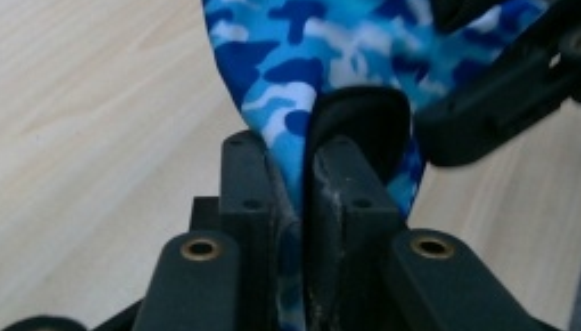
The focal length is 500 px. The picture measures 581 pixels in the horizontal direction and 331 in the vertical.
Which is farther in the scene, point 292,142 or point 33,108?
point 33,108

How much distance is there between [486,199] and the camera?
256 mm

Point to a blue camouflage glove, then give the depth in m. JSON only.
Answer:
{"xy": [333, 33], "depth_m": 0.107}

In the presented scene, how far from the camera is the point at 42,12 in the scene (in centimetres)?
29.9

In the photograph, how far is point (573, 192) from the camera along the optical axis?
266 millimetres

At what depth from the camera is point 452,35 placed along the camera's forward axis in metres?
0.134

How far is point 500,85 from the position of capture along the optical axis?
0.136m

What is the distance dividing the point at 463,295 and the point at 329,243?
25 mm

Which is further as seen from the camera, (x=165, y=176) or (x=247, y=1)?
(x=165, y=176)

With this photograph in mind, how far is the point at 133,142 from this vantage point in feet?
0.815

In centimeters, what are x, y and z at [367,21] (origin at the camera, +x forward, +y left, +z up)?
(11.0, -1.7, 3.2)

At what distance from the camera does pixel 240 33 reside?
106 mm

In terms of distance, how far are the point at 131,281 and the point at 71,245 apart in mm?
32

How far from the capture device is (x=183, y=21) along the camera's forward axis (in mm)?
310

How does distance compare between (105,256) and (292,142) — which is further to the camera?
(105,256)

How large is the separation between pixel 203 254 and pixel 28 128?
21.4 centimetres

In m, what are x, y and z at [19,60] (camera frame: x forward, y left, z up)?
(0.272, 0.159, 0.061)

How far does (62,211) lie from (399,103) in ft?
0.567
